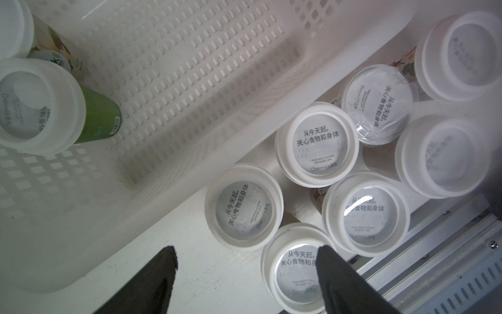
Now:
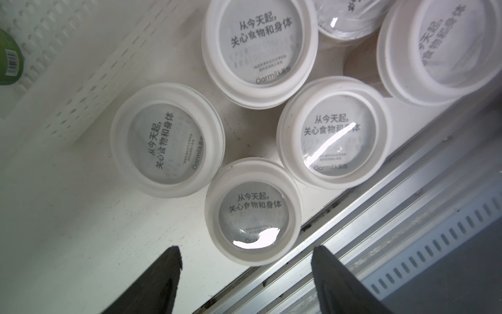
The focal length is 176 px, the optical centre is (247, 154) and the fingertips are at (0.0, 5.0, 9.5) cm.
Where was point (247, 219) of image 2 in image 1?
[294, 273]
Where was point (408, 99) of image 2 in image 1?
[418, 192]
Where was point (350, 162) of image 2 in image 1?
[377, 234]
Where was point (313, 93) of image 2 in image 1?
[353, 184]
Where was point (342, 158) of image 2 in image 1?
[371, 230]
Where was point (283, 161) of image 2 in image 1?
[327, 228]
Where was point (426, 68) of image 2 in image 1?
[429, 173]
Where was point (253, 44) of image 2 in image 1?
[312, 145]
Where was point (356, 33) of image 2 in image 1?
[379, 141]
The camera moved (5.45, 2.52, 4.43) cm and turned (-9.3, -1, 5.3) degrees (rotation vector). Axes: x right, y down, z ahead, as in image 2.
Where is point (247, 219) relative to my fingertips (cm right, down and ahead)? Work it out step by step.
Same point in image 1: (294, 273)
Lens distortion: small
With the camera's turn undone = (294, 273) rotated by (9.3, 1, -5.3) degrees = (302, 231)
Parallax in x = 302 - 247 = 55 px
Pixels from centre = 302 - 247 = 55 px
Depth = (focal length * move right - pixels from centre * move ahead) / parallax = (176 * 5.45 - 55 * 4.43) / 55 = (959.2 - 243.65) / 55 = 715.55 / 55 = 13.0 cm
Right of the camera: about 0.0 cm
Down from the camera: about 4.5 cm
Offset = (right, down, depth) - fingertips = (0.0, 4.5, 13.0) - (0.0, 5.0, 9.5) = (0.0, -0.5, 3.5) cm
Between the fingers? no
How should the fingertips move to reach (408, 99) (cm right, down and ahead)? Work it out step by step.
Same point in image 1: (418, 192)
Lens distortion: small, but non-square pixels can throw off triangulation
Estimated depth: about 11.5 cm
Right of the camera: about 10.6 cm
Down from the camera: about -3.4 cm
Offset = (right, down, depth) - fingertips = (10.6, -3.4, 11.5) - (0.0, 5.0, 9.5) = (10.6, -8.4, 2.0) cm
Between the fingers? no
